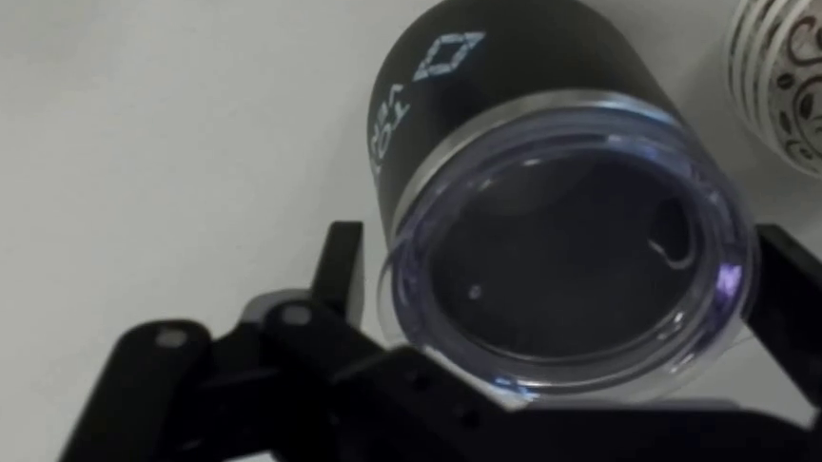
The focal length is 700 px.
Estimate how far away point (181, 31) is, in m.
0.240
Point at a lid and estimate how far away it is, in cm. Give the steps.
Pixel: (569, 274)
Edges: (431, 179), (740, 324)
Apparent span = √((740 - 431)² + (324 - 179)²) = 341 px
Actual span ≈ 7.7 cm
Depth = focal length · actual span / apparent span = 700 · 7.7 / 341 = 15.8 cm
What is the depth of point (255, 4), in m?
0.237
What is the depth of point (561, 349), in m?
0.167
